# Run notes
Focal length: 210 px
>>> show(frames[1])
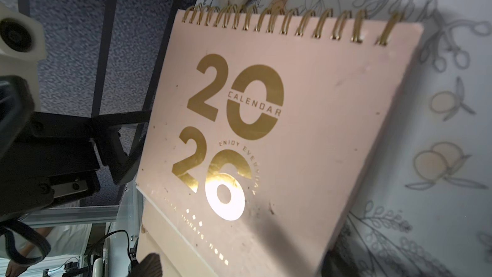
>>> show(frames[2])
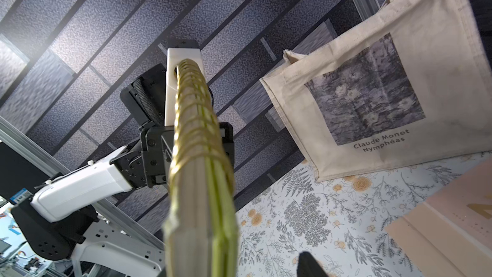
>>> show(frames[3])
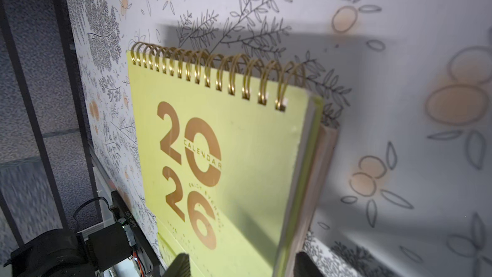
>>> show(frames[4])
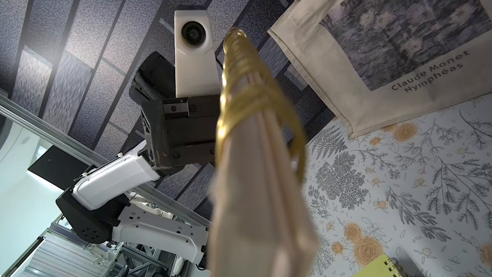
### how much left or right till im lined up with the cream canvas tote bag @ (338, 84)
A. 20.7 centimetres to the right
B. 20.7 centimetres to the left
A

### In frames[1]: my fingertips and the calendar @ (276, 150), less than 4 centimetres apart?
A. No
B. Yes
A

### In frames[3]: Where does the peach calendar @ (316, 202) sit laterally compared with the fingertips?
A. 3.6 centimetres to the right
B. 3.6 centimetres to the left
A

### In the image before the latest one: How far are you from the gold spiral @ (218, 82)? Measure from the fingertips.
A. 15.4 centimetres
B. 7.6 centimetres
B

